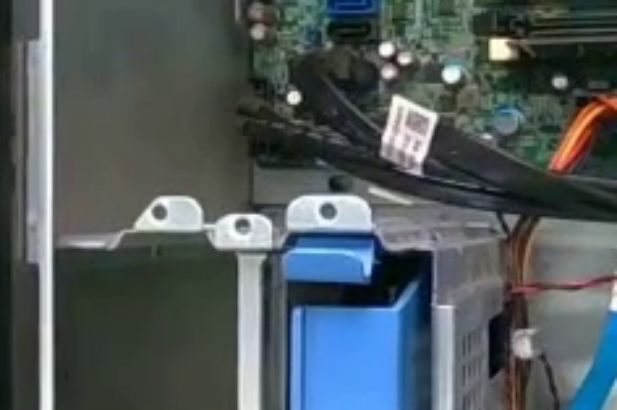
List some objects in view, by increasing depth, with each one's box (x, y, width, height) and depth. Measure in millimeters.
- perforated metal bracket: [285, 193, 91, 42], 203 mm
- perforated metal bracket: [60, 196, 217, 57], 210 mm

